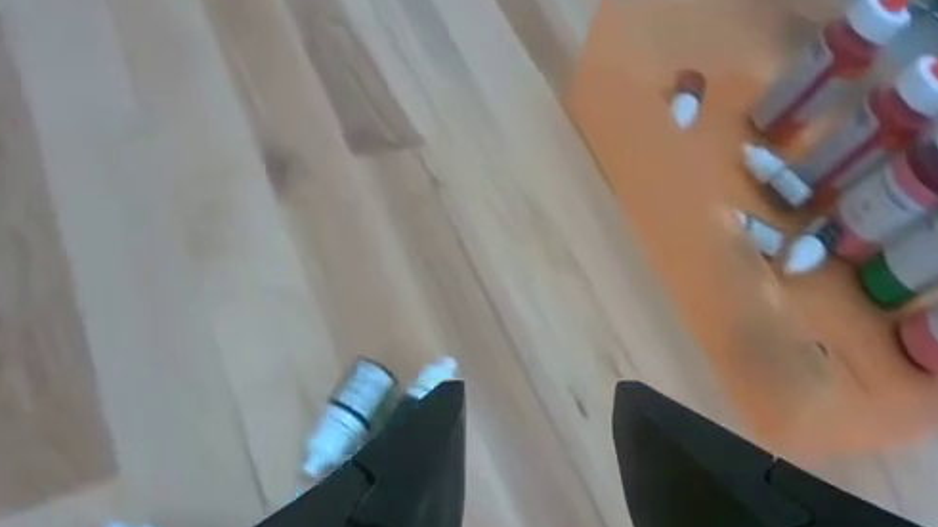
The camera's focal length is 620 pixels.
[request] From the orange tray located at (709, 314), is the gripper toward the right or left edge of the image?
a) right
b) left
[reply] b)
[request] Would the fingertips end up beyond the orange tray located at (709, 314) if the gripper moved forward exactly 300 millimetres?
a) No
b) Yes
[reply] b)
